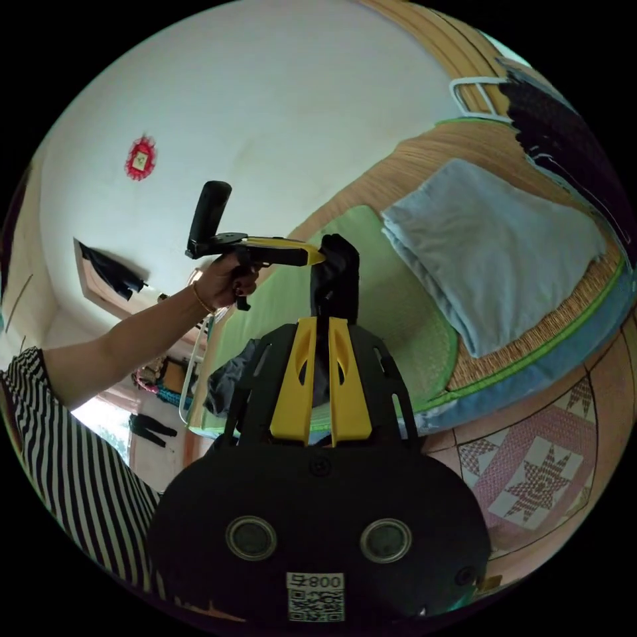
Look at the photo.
Query: Which is further into the scene, the point at column 438, row 323 or the point at column 367, row 186?
Result: the point at column 367, row 186
Query: Looking at this photo, what's the depth of the point at column 235, row 206? [centimeters]
Result: 92.1 cm
Query: Are the camera and the point at column 464, row 294 separated by more than 50 cm? (yes/no)
Result: no
Query: In this image, which is closer: the point at column 381, row 308 or the point at column 415, row 316?
Result: the point at column 415, row 316
Query: Say how far the point at column 464, row 294 is from the point at column 226, row 215. [centimeters]
Result: 127.4 cm
